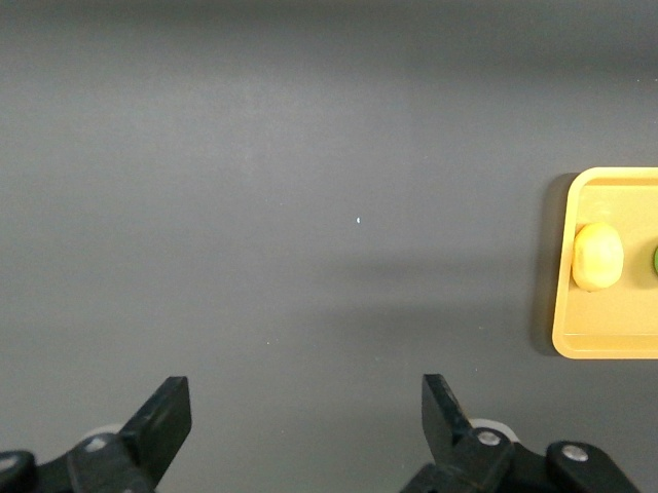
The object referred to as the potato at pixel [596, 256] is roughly 3.4 inches long.
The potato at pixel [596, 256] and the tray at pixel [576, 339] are 5.5 inches apart.
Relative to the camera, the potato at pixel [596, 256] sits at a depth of 19.8 inches.
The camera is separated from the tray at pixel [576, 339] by 22.4 inches.
